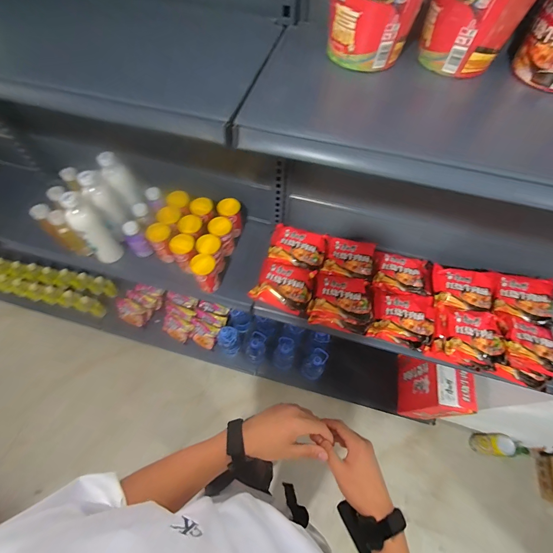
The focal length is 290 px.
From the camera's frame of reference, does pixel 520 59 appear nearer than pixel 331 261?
Yes

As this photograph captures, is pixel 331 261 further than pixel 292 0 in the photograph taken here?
Yes

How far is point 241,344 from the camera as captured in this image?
1493mm

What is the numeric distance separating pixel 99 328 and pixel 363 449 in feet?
5.196

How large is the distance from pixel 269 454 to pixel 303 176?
68.1 cm

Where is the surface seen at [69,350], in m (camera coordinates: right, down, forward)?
(-1.151, 0.412, 1.602)

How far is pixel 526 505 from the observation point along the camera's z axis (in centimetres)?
118.5

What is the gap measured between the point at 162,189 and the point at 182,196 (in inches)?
3.14

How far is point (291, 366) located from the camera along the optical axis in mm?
1390

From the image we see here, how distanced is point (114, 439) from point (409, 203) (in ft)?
5.267

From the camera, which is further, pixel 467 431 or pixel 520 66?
pixel 467 431

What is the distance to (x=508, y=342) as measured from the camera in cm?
70.7

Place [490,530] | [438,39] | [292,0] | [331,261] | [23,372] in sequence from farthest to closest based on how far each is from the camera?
[23,372] > [490,530] > [331,261] > [292,0] > [438,39]

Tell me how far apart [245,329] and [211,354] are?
218mm

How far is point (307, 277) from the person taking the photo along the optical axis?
0.821 m

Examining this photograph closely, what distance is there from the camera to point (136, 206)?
2.835 feet

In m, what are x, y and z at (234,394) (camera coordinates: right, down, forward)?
(-0.206, 0.582, 1.422)

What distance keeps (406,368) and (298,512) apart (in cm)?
96.1

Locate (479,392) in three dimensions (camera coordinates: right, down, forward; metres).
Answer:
(0.749, 0.429, 1.064)

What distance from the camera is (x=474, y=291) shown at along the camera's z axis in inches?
30.34

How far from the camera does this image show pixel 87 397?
1495 millimetres

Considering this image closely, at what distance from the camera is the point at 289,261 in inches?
34.05

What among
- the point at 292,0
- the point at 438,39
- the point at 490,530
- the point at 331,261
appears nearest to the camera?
the point at 438,39
